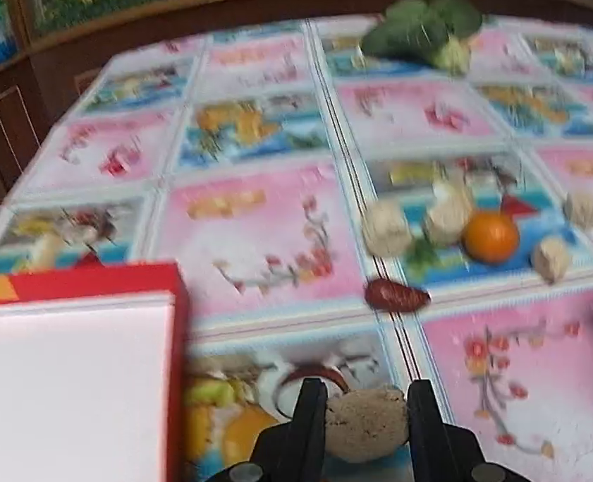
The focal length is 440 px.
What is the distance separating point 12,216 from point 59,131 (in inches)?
5.59

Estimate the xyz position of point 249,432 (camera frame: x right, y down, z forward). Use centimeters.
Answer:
(-2.2, 8.0, 17.2)

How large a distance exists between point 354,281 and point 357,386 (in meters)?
0.063

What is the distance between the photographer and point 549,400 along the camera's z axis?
161mm

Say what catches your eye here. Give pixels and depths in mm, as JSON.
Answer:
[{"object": "red box", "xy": [5, 289], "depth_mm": 214}]

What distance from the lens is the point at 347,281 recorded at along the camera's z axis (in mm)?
230

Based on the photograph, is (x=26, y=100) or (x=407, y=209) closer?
(x=407, y=209)

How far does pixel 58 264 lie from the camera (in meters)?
0.265

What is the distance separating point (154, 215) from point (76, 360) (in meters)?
0.122

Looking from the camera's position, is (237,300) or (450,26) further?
(450,26)

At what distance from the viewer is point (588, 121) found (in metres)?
0.354

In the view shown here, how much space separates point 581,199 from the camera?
0.240m

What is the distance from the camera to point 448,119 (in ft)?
1.170

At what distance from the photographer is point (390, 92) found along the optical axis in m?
0.406

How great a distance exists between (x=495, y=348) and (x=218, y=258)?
0.526 ft

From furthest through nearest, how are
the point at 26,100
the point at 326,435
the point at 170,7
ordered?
the point at 26,100
the point at 170,7
the point at 326,435

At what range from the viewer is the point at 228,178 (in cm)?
31.6

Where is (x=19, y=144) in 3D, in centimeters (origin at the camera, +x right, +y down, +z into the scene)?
(-94.0, -33.6, 122.1)
